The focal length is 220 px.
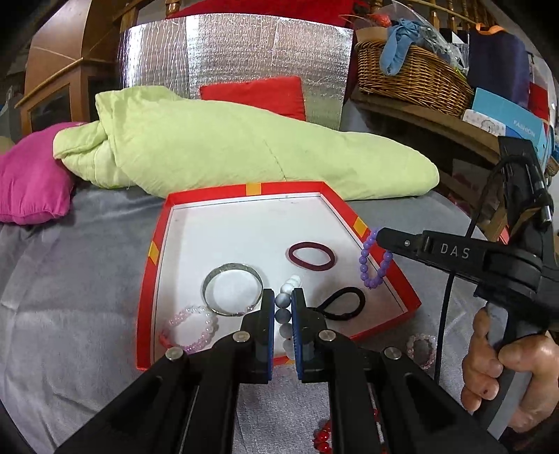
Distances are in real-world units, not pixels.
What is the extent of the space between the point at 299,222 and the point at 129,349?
0.890ft

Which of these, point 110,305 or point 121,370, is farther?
point 110,305

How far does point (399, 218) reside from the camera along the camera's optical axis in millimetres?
365

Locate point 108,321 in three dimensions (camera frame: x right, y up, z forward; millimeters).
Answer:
(-183, -88, 164)

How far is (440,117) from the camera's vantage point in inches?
16.63

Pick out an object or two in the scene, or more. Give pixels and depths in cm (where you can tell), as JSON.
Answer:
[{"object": "maroon hair tie", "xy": [311, 257]}, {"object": "silver bangle", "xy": [232, 288]}, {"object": "wicker basket", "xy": [409, 77], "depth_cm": 44.5}, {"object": "red cushion", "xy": [255, 94], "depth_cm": 69.6}, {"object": "green quilt", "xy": [227, 147], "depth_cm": 30.5}, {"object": "black hair tie", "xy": [346, 304]}]

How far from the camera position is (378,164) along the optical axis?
0.37 metres

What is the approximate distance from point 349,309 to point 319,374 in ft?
0.50

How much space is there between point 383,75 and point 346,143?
46.1 centimetres

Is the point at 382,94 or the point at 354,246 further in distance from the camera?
the point at 382,94

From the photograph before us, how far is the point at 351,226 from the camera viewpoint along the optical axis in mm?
296

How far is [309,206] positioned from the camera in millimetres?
348

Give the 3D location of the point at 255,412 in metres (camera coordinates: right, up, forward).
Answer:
(-0.019, -0.134, 0.126)

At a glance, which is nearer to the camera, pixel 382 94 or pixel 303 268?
pixel 303 268

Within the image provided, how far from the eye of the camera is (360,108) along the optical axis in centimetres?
87.2

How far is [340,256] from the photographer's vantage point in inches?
10.32

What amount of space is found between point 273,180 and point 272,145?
59 mm

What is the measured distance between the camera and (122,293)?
194mm
